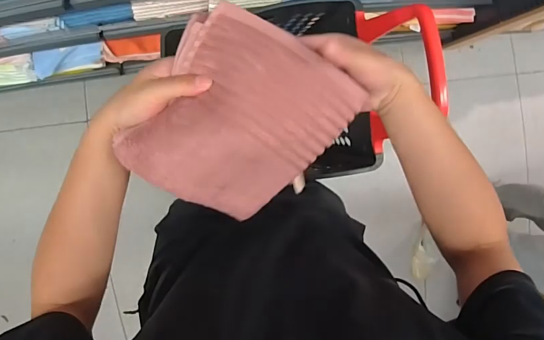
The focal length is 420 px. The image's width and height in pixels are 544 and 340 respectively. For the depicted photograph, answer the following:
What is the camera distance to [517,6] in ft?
3.662

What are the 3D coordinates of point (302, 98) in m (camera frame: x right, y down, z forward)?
(0.029, -0.067, 0.384)

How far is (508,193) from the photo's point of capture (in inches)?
58.18

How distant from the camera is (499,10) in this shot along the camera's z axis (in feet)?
3.999

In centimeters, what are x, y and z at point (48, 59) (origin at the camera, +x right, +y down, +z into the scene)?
(-72.3, -33.2, 115.8)

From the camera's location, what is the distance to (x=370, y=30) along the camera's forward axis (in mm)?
817

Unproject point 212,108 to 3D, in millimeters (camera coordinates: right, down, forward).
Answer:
(-55, -57, 377)

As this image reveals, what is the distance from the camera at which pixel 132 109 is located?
15.04 inches

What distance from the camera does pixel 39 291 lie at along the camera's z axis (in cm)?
36.7

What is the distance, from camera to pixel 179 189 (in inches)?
15.73

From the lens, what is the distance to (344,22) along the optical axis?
3.115ft

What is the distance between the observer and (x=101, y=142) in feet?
1.269
